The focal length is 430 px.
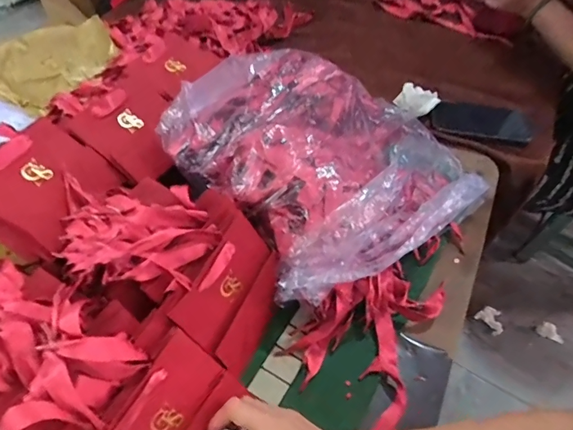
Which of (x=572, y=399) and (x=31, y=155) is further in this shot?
(x=572, y=399)

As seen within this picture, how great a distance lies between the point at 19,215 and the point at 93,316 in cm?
19.8

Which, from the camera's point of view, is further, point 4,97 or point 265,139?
point 4,97

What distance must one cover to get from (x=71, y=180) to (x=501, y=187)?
0.672m

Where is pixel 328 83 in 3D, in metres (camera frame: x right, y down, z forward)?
(0.062, -0.191, 0.624)

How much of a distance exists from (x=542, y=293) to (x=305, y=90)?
0.879 meters

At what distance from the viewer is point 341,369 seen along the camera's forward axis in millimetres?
599

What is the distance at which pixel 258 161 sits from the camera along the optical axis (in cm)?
53.1

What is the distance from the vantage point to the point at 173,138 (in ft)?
1.951

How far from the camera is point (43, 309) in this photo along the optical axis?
41.2 centimetres

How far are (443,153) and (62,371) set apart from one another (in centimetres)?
55.2

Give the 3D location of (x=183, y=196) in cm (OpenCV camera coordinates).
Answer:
(-11.7, -2.2, 49.2)

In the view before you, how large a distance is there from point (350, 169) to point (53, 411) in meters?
0.403

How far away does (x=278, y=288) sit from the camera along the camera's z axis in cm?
48.3

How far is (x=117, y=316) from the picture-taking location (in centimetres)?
42.4

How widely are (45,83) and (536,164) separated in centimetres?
88.5

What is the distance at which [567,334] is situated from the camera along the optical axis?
101.2cm

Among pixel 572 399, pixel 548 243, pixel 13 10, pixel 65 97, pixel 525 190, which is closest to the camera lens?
pixel 65 97

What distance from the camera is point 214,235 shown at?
0.467m

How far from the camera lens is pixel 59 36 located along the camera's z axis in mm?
920

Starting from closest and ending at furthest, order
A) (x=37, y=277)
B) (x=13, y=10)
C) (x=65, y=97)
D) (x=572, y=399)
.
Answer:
(x=37, y=277) < (x=65, y=97) < (x=572, y=399) < (x=13, y=10)

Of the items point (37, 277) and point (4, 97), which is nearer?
point (37, 277)

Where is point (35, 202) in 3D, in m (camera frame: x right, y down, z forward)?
(-0.317, -0.016, 0.542)
